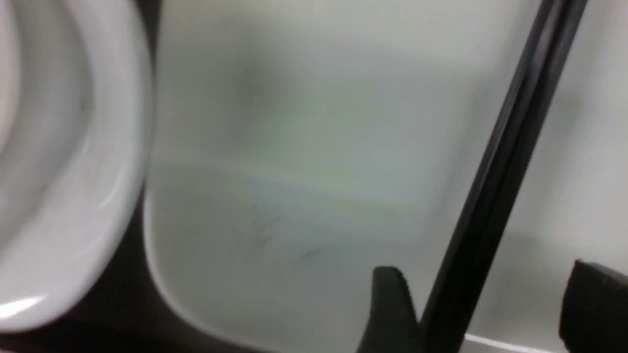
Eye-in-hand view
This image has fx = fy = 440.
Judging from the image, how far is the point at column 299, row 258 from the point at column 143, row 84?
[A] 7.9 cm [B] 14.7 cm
[A] 7.9 cm
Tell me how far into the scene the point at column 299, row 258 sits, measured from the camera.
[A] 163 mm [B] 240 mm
[A] 163 mm
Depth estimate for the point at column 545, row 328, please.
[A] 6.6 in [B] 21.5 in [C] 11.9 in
[A] 6.6 in
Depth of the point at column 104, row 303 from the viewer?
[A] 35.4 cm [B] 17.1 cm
[B] 17.1 cm
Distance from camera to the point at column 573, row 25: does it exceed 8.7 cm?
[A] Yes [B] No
[A] Yes
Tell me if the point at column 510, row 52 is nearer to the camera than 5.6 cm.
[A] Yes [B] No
[B] No
